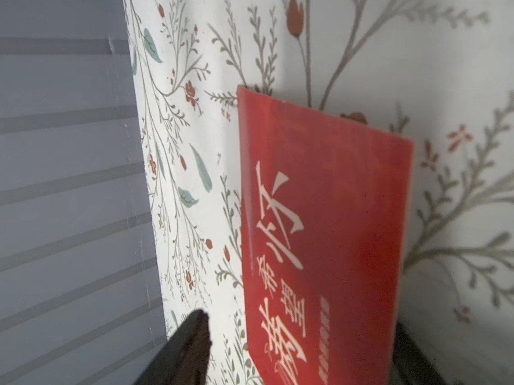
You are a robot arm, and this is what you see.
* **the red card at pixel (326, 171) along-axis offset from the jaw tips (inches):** 0.4
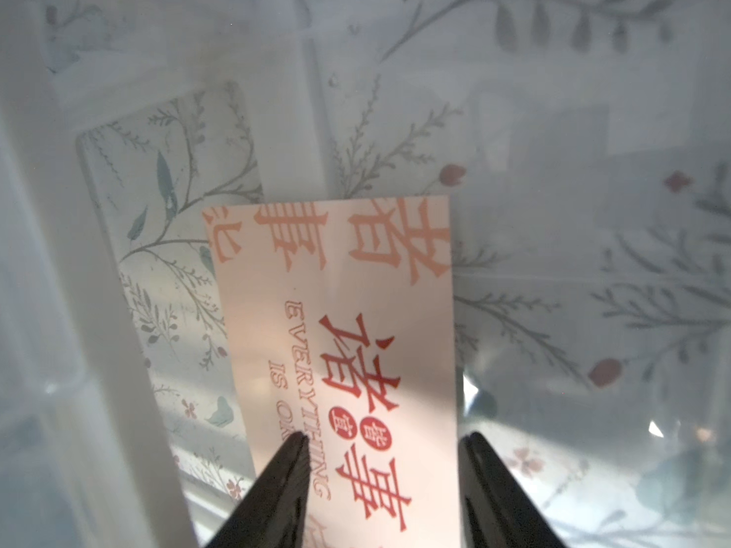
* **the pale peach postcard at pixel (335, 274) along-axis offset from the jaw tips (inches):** 1.2
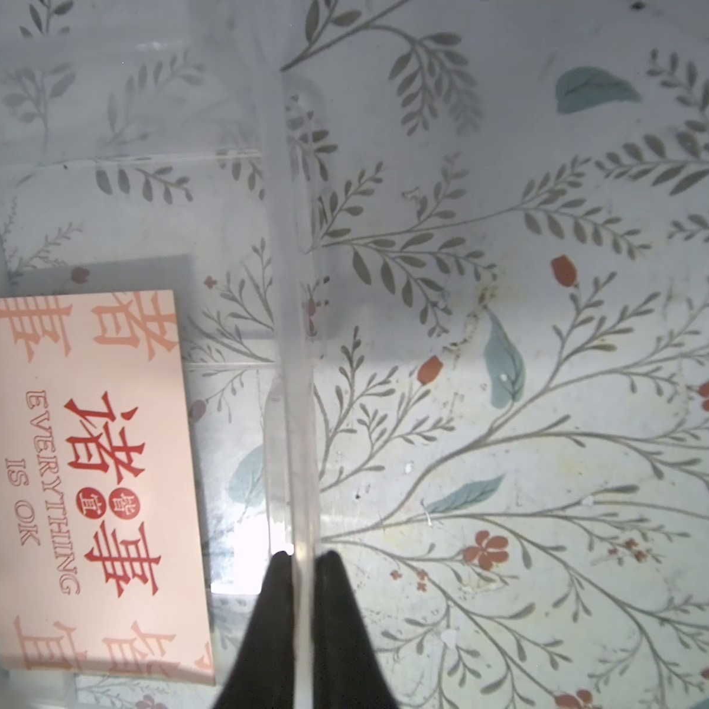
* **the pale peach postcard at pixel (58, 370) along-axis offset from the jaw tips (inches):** 2.6
